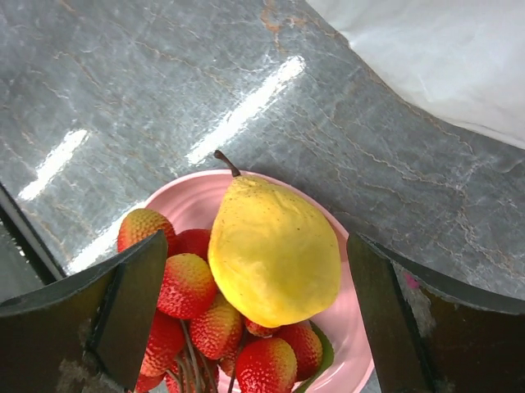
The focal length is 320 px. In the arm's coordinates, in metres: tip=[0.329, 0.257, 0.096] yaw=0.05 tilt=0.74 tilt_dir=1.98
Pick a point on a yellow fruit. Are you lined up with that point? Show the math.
Yellow fruit: pixel (274, 257)
Spot straight below the gripper: (261, 237)
Offset right in the picture ≈ 0.007 m
Offset up in the picture ≈ -0.008 m
Picture right, in the arm's axes = (cos(yaw), sin(yaw)) = (cos(0.05), sin(0.05)) = (0.999, 0.050)
Picture up, in the arm's axes = (-sin(yaw), cos(yaw)) = (-0.050, 0.999)
Move = offset right × picture right + offset up × picture up = 0.007 × (0.999, 0.050) + (-0.008) × (-0.050, 0.999) = (0.007, -0.008) m
New position = tip + move = (0.329, 0.257) + (0.007, -0.008) = (0.336, 0.249) m
Length of the move = √(0.007² + (-0.008)²) = 0.011 m
Lined up (within 0.02 m)? 0.011 < 0.02, so yes
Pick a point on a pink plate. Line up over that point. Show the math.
Pink plate: pixel (190, 200)
Spot straight below the gripper: (261, 237)
Offset right in the picture ≈ -0.074 m
Offset up in the picture ≈ 0.004 m
Picture right, in the arm's axes = (cos(yaw), sin(yaw)) = (cos(0.05), sin(0.05)) = (0.999, 0.050)
Picture up, in the arm's axes = (-sin(yaw), cos(yaw)) = (-0.050, 0.999)
Move = offset right × picture right + offset up × picture up = -0.074 × (0.999, 0.050) + 0.004 × (-0.050, 0.999) = (-0.074, 0.000) m
New position = tip + move = (0.329, 0.257) + (-0.074, 0.000) = (0.255, 0.257) m
Length of the move = √((-0.074)² + 0.000²) = 0.074 m
Lined up already (within 0.02 m)? 0.074 ≥ 0.02, so no
